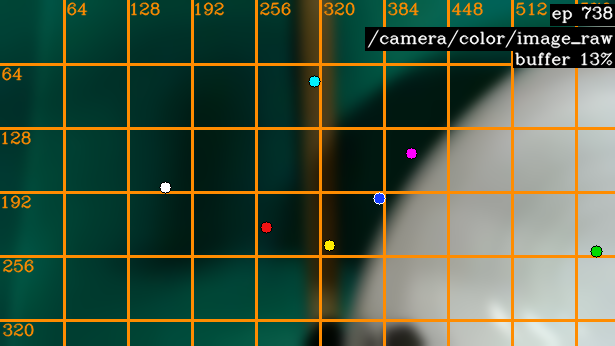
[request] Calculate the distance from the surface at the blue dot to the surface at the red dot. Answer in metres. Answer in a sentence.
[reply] The distance of the surface at the blue dot from the surface at the red dot is about 0.026 metres.
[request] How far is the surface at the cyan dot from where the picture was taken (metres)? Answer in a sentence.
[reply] The range from the camera to the surface at the cyan dot is 0.111 metres.
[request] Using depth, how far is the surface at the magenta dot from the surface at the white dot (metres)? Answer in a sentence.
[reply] Measured in 3D, the distance from the surface at the magenta dot to the surface at the white dot is 0.054 metres.
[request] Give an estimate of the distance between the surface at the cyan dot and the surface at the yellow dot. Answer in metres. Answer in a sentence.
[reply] Measured point to point, the surface at the cyan dot and the surface at the yellow dot are 0.037 metres apart.
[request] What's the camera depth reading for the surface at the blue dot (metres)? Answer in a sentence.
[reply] The image puts the surface at the blue dot at a depth of 0.118 metres.
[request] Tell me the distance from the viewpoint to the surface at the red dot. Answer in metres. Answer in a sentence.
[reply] Seen from the camera, the surface at the red dot lies at a depth of 0.118 metres.
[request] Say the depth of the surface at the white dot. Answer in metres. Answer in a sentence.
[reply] From where the picture was taken, the surface at the white dot is about 0.117 metres away.
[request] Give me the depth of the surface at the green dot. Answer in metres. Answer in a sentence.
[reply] The distance from the camera to the surface at the green dot comes out to 0.114 metres.
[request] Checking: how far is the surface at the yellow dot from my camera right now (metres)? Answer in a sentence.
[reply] The distance between the lens and the surface at the yellow dot is 0.119 metres.
